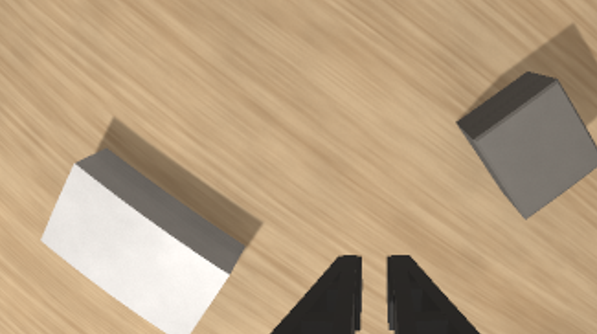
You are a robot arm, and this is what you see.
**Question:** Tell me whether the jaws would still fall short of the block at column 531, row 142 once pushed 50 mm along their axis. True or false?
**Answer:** true

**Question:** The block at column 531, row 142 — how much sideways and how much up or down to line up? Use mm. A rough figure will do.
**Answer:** Jog 66 mm to the right and 11 mm up.

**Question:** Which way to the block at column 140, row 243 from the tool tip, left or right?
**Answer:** Should be left.

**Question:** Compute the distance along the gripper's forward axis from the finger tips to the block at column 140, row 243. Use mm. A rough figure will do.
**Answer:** That'd be 99 mm.

